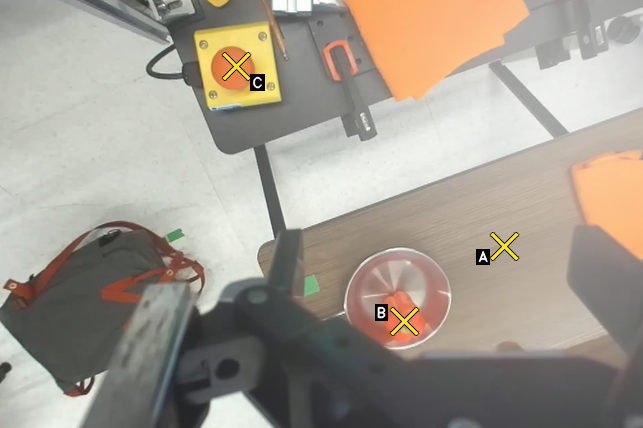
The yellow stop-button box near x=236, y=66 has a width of 3 inches.
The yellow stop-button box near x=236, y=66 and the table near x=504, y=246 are 17 inches apart.
